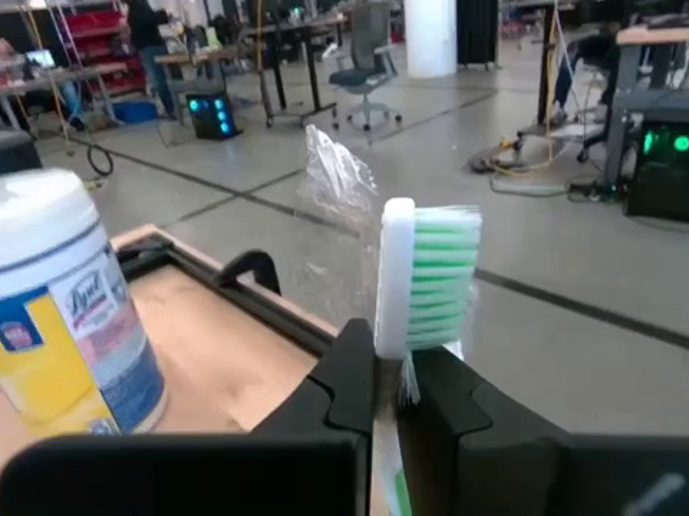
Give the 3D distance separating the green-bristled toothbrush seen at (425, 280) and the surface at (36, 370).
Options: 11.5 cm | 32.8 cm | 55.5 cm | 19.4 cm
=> 32.8 cm
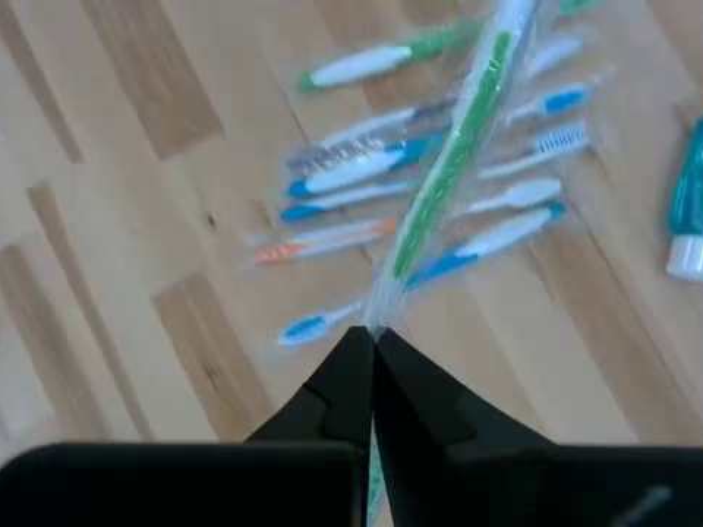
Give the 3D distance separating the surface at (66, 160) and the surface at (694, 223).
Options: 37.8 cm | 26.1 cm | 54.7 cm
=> 37.8 cm
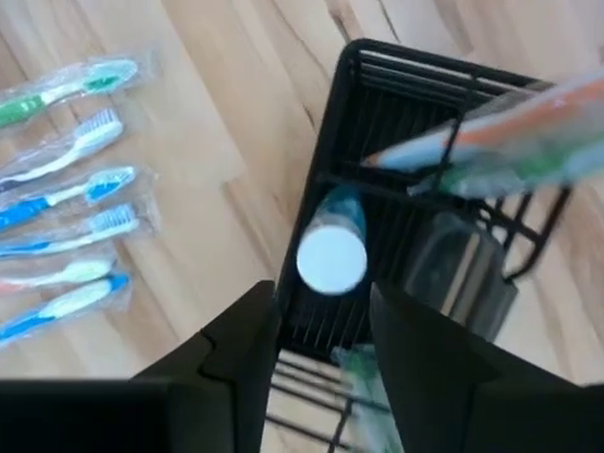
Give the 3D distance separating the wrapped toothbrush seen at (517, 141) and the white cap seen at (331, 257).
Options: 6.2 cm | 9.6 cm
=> 6.2 cm
